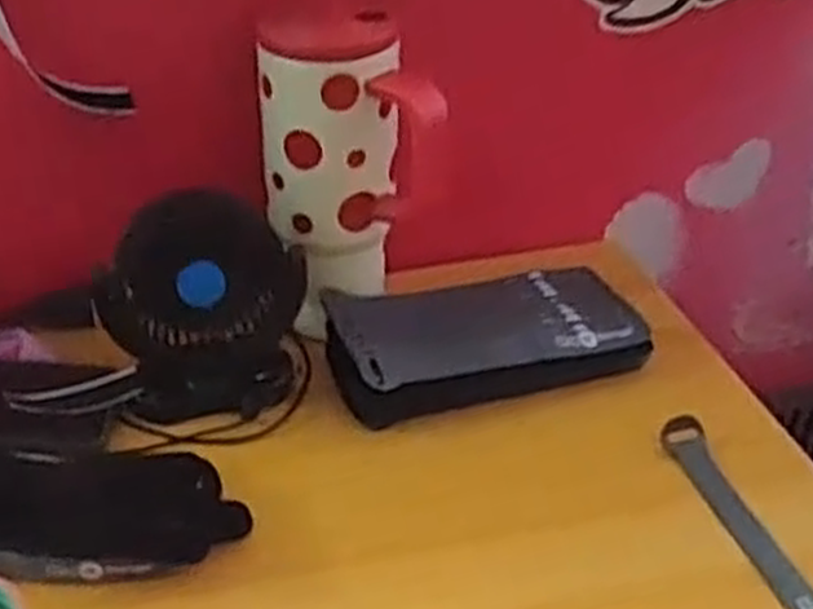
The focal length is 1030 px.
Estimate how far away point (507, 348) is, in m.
0.650
